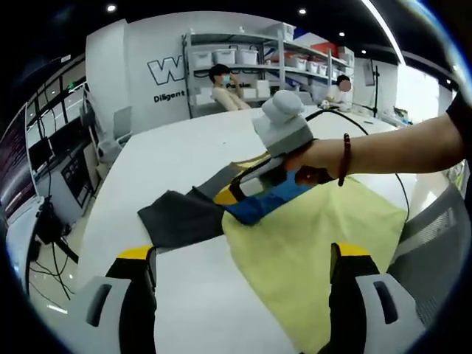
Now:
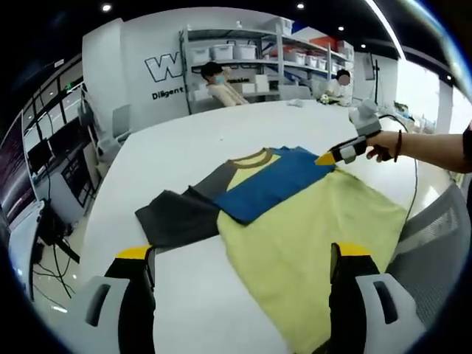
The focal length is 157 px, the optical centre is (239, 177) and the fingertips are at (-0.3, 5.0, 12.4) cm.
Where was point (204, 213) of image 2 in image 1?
[208, 214]
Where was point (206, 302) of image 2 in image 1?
[210, 301]
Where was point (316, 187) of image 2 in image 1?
[318, 189]
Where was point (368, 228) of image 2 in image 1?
[369, 229]
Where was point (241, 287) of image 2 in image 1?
[246, 287]
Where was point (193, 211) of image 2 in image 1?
[197, 211]
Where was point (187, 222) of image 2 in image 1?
[191, 222]
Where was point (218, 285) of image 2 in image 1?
[223, 285]
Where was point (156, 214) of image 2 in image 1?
[159, 214]
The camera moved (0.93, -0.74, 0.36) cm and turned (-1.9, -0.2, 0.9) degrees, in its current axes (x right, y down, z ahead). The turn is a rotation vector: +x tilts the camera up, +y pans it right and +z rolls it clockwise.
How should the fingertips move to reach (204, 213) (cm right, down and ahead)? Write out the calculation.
Same point in image 1: (208, 214)
Lens distortion: small
With the camera's turn undone = (208, 214) rotated by (1.9, 0.2, -0.9) degrees = (209, 209)
Parallax in x = 209 − 204 = 5 px, too small to triangulate
Estimated depth ≈ 27.8 cm
Right of the camera ≈ -6.4 cm
Down from the camera ≈ 6.7 cm
From the fingertips = (right, down, depth) − fingertips = (-6.4, 6.7, 27.8) − (-0.3, 5.0, 12.4) = (-6.1, 1.7, 15.4) cm
If I closed now, would that point be between the fingertips? no
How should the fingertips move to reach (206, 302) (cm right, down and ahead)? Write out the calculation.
Same point in image 1: (210, 301)
Lens distortion: too large to triangulate
Estimated depth ≈ 15.4 cm
Right of the camera ≈ -4.4 cm
Down from the camera ≈ 16.4 cm
From the fingertips = (right, down, depth) − fingertips = (-4.4, 16.4, 15.4) − (-0.3, 5.0, 12.4) = (-4.1, 11.4, 3.0) cm
If I closed now, would that point be between the fingertips? no
